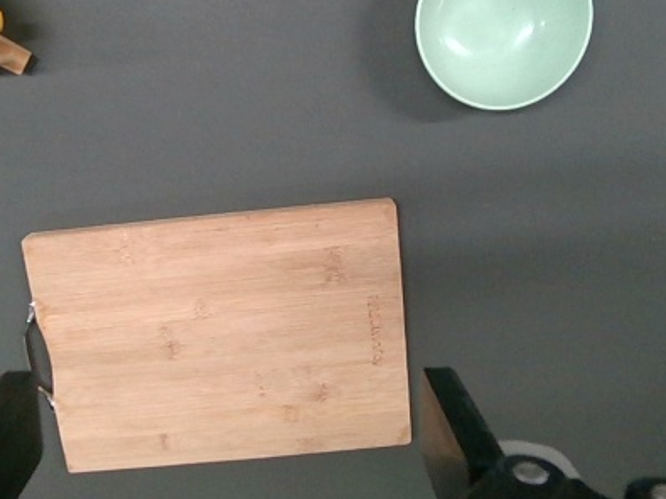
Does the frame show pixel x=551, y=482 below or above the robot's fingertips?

below

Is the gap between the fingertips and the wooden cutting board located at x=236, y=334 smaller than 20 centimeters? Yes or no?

no

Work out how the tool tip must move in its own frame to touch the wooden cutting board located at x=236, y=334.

left by 2.3 centimeters, down by 12.9 centimeters, forward by 41.7 centimeters

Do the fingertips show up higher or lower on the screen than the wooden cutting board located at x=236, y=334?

lower

